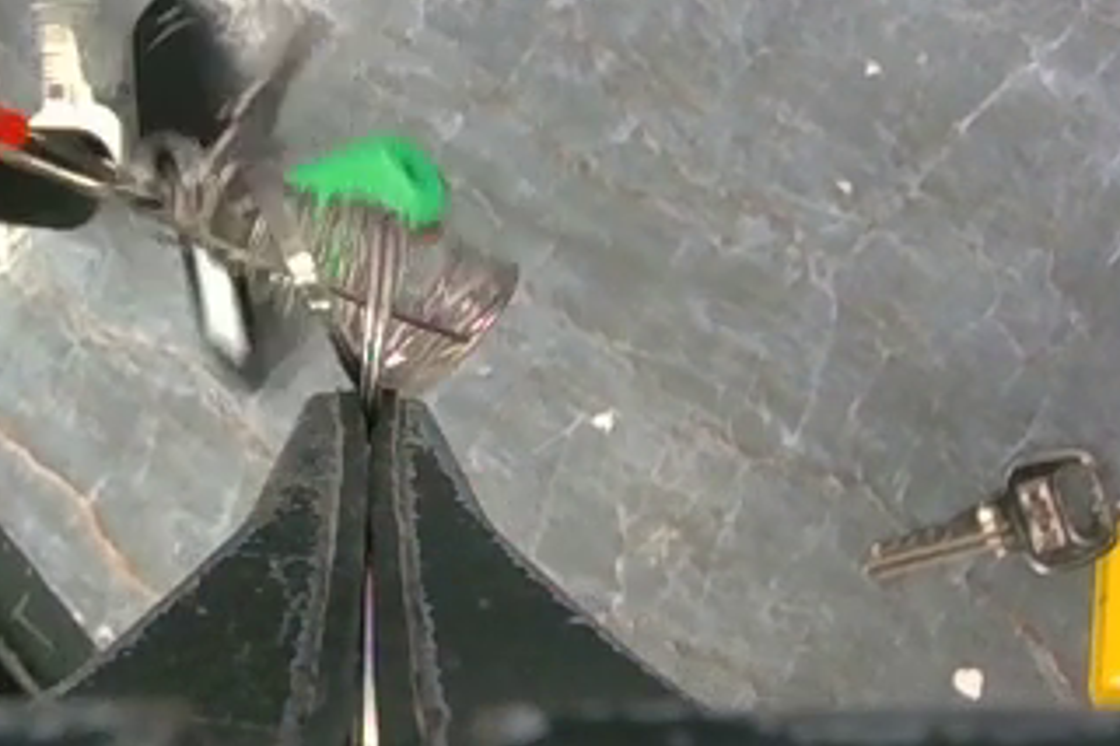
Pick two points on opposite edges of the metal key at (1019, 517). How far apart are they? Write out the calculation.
Real size ≈ 5.2 cm
Edges: (871, 547), (1112, 499)
Size in pixels = √((1112 - 871)² + (547 - 499)²) = 246 px
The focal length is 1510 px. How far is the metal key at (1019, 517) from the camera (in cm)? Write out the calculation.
Depth = focal length × real size / size in pixels = 1510 × 5.2 / 246 = 31.9 cm
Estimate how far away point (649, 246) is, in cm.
33.5
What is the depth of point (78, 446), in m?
0.349
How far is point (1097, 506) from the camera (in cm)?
32.5
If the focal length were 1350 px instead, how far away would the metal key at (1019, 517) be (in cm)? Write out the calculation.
Depth = focal length × real size / size in pixels = 1350 × 5.2 / 246 = 28.5 cm
